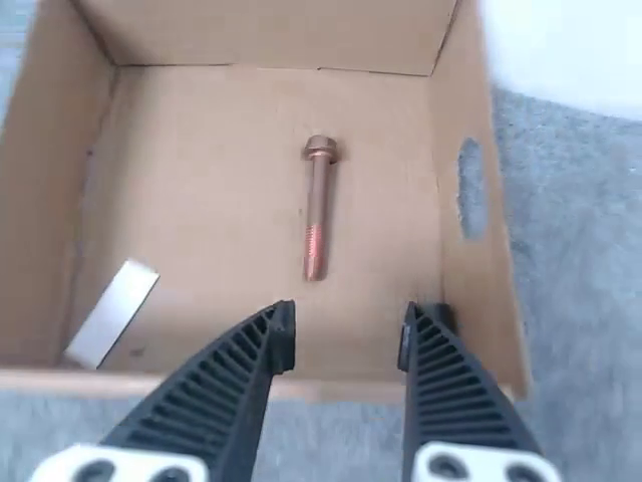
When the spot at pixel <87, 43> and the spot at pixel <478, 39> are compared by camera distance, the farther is the spot at pixel <87, 43>.
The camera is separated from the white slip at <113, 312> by 0.210 meters.
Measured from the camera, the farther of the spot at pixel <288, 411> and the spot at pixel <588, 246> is the spot at pixel <588, 246>.
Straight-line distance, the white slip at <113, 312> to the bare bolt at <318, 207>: 0.107 meters.
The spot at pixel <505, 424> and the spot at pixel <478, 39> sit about 0.164 meters from each other.
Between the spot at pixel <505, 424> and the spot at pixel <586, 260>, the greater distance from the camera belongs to the spot at pixel <586, 260>.
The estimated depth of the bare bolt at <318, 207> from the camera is 0.219 meters.
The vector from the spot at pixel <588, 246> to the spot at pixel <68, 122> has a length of 0.268 meters.
